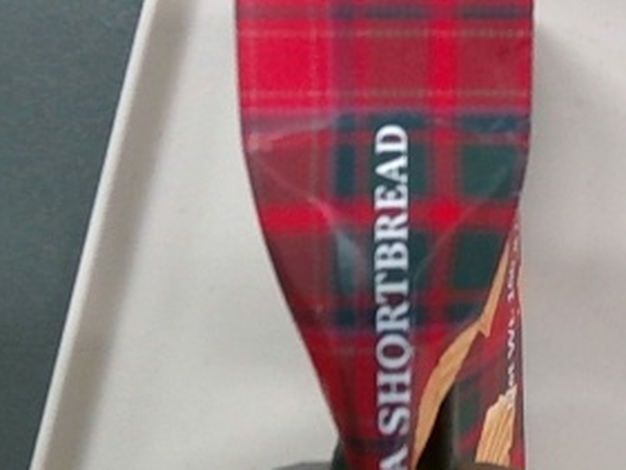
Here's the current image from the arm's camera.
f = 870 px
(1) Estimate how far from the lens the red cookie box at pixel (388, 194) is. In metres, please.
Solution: ~0.113 metres
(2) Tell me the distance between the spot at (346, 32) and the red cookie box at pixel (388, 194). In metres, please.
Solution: ~0.022 metres
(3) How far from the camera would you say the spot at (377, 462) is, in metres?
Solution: ~0.118 metres
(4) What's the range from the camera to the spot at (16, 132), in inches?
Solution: ~9.0 inches
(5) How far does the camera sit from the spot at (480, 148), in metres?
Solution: ~0.112 metres
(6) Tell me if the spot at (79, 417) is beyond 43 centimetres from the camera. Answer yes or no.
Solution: no
